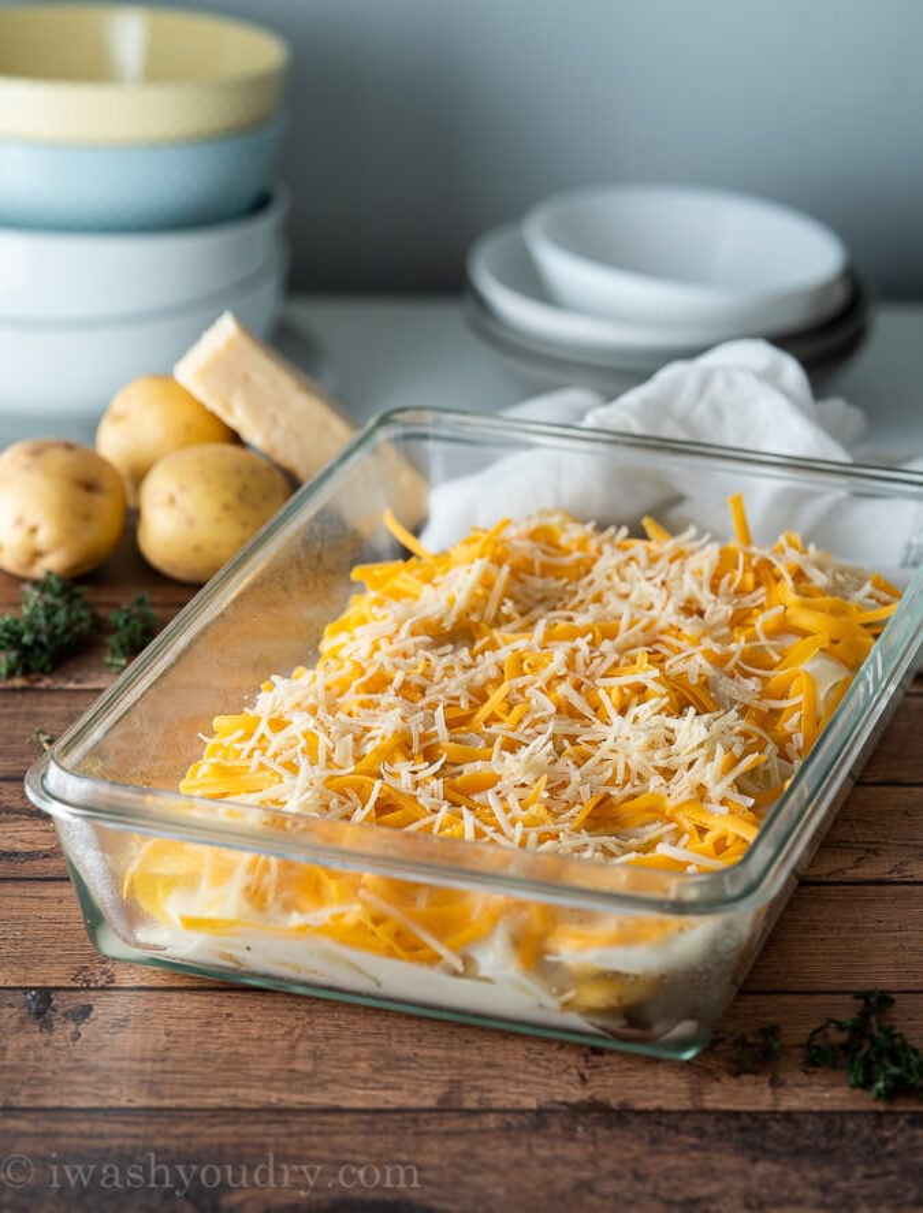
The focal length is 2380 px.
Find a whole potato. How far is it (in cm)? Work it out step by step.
Location: (205, 508)
Endpoints: (142, 554), (267, 460)
Apparent size = sqrt((267 - 142)^2 + (554 - 460)^2) = 156 px
True size: about 6.4 cm
Depth = focal length * true size / apparent size = 2380 * 6.4 / 156 = 97.6 cm
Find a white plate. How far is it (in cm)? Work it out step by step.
Location: (644, 364)
Endpoints: (494, 353), (860, 342)
Apparent size = sqrt((860 - 494)^2 + (353 - 342)^2) = 366 px
True size: about 16.7 cm
Depth = focal length * true size / apparent size = 2380 * 16.7 / 366 = 108.6 cm
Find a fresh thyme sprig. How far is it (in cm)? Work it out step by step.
Location: (130, 631)
Endpoints: (111, 669), (146, 595)
Apparent size = sqrt((146 - 111)^2 + (669 - 595)^2) = 82 px
True size: about 3.3 cm
Depth = focal length * true size / apparent size = 2380 * 3.3 / 82 = 95.8 cm
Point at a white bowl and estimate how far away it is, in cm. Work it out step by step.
Location: (581, 328)
Endpoints: (469, 282), (833, 315)
Apparent size = sqrt((833 - 469)^2 + (315 - 282)^2) = 365 px
True size: about 16.7 cm
Depth = focal length * true size / apparent size = 2380 * 16.7 / 365 = 108.9 cm
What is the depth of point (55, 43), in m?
1.20
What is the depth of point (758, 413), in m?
0.99
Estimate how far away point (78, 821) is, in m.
0.74
